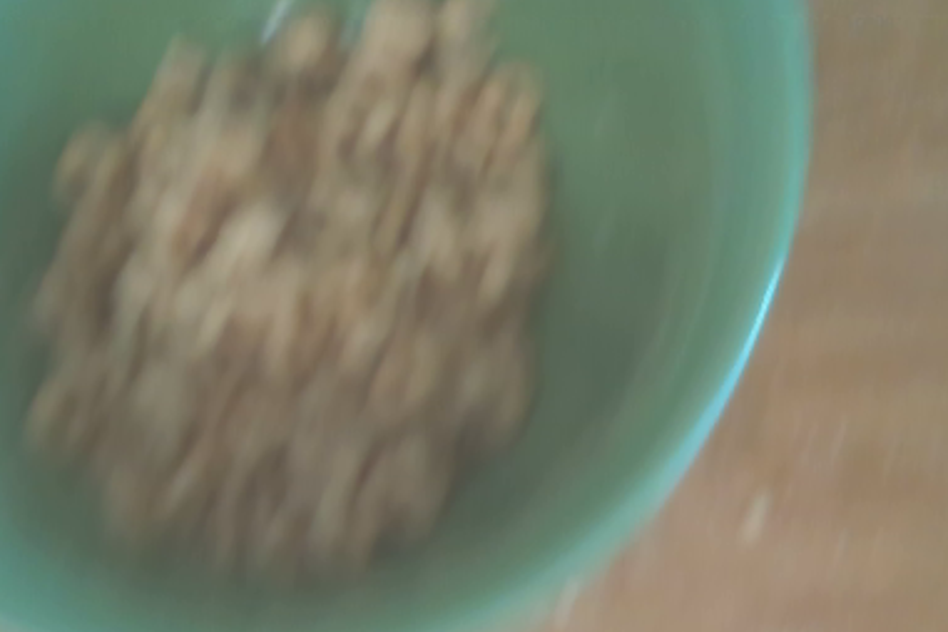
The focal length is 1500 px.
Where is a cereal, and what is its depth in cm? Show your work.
Location: (297, 292)
Edge pixels: (268, 575), (314, 7)
Apparent span = √((314 - 268)² + (575 - 7)²) = 570 px
Actual span ≈ 10.1 cm
Depth = focal length · actual span / apparent span = 1500 · 10.1 / 570 = 26.6 cm
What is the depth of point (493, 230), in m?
0.254
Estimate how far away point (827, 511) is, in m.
0.260
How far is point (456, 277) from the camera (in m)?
0.254
